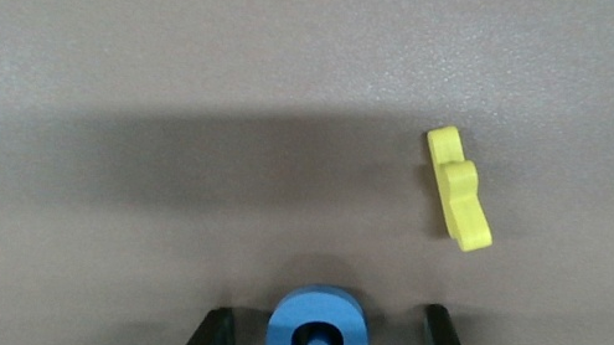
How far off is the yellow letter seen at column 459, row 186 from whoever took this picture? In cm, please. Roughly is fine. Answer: 13 cm from the camera.
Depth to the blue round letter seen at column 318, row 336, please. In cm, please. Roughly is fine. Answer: 14 cm from the camera.
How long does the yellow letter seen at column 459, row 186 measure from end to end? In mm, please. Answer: Maybe 36 mm.
